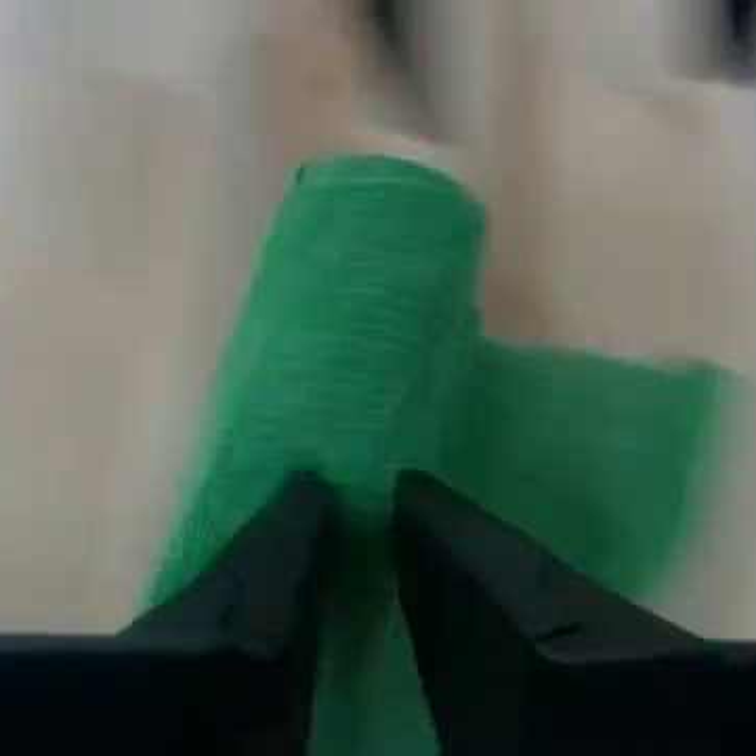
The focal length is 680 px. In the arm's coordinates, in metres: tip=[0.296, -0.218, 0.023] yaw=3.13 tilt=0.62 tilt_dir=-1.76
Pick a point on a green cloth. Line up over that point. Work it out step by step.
Green cloth: at (370, 389)
Where the gripper would land: (351, 502)
Gap right in the picture ~ 0.003 m
Gap up in the picture ~ 0.017 m
Picture right, in the arm's axes = (cos(yaw), sin(yaw)) = (cos(3.13), sin(3.13)) = (-1.000, 0.012)
Picture up, in the arm's axes = (-sin(yaw), cos(yaw)) = (-0.012, -1.000)
Move = gap right * picture right + gap up * picture up = 0.003 * (-1.000, 0.012) + 0.017 * (-0.012, -1.000) = (-0.003, -0.017) m
New position = tip + move = (0.296, -0.218) + (-0.003, -0.017) = (0.293, -0.235) m
Length of the move = sqrt((-0.003)**2 + (-0.017)**2) = 0.017 m
Lined up already (within 0.02 m)? 0.017 < 0.02, so yes
